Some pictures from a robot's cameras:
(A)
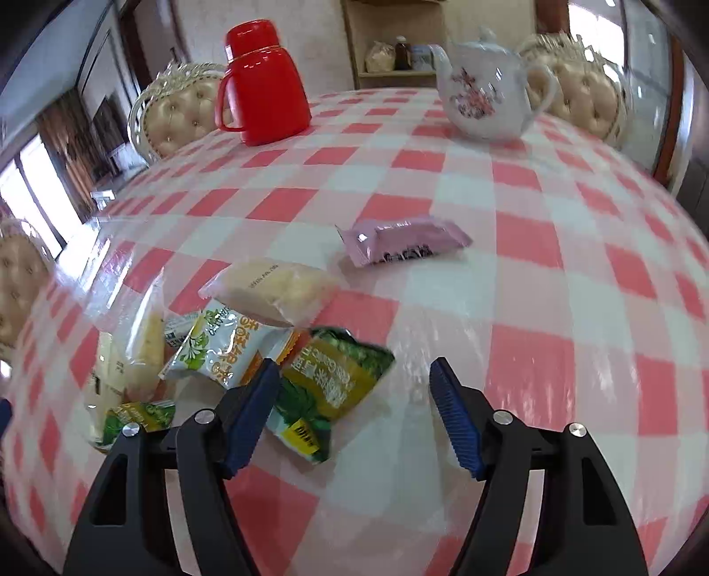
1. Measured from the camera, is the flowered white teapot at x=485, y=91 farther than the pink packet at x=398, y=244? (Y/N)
Y.
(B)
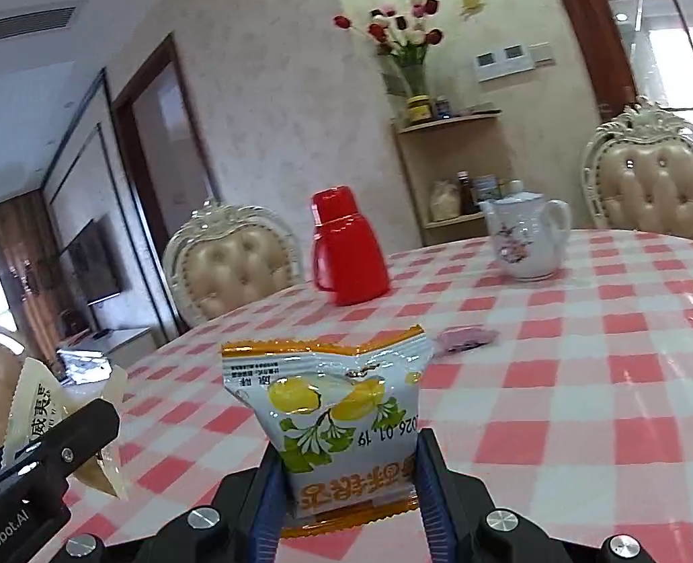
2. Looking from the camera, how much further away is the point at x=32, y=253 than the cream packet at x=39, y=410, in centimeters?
The front-to-back separation from the cream packet at x=39, y=410 back to the point at x=32, y=253 is 416.7 cm.
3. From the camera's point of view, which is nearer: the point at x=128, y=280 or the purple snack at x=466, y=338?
Measured from the camera, the closer of the point at x=128, y=280 and the purple snack at x=466, y=338 is the purple snack at x=466, y=338.
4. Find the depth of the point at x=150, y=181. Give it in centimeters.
The point at x=150, y=181 has a depth from the camera of 270.8 cm.
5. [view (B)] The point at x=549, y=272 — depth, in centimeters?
The camera is separated from the point at x=549, y=272 by 65.2 cm.
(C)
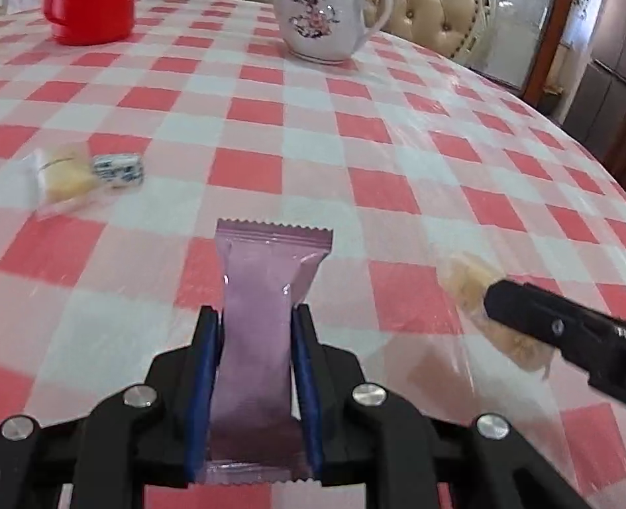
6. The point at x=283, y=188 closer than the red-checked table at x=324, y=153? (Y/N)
Y.
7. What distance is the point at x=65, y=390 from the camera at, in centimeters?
The camera is separated from the point at x=65, y=390 by 15.2 cm.
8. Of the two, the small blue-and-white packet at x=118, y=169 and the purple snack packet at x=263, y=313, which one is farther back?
Measured from the camera, the farther of the small blue-and-white packet at x=118, y=169 and the purple snack packet at x=263, y=313 is the small blue-and-white packet.
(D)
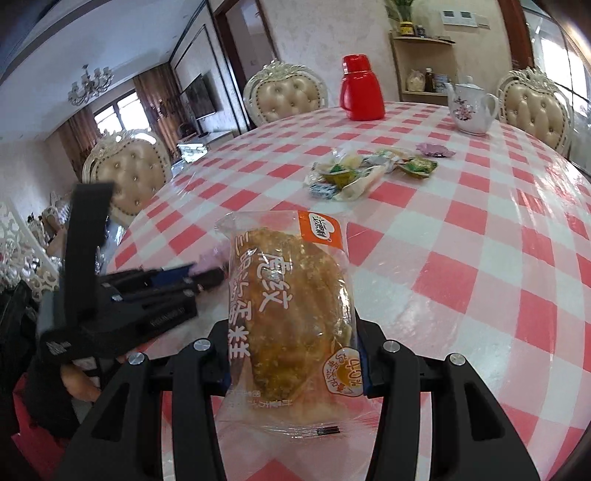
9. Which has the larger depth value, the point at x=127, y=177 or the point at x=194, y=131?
Of the point at x=127, y=177 and the point at x=194, y=131, the more remote from the camera is the point at x=194, y=131.
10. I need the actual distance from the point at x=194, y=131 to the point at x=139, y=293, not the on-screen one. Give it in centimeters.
Measured point to point, the point at x=194, y=131 and the point at x=139, y=293 are 534.6 cm apart.
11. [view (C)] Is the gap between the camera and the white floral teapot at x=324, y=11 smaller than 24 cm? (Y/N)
N.
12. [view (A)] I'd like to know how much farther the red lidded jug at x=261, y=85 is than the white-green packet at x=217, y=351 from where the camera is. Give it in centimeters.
Depth-wise, the red lidded jug at x=261, y=85 exceeds the white-green packet at x=217, y=351 by 20.6 cm.
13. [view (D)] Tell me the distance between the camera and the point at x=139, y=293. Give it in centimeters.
The point at x=139, y=293 sits 13.6 cm from the camera.
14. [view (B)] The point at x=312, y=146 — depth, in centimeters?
The depth of the point at x=312, y=146 is 162.2 cm.
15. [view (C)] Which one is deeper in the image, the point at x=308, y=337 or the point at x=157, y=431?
Between the point at x=308, y=337 and the point at x=157, y=431, the one that lies farther from the camera is the point at x=308, y=337.
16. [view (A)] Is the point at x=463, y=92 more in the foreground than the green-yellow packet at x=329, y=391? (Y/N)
N.
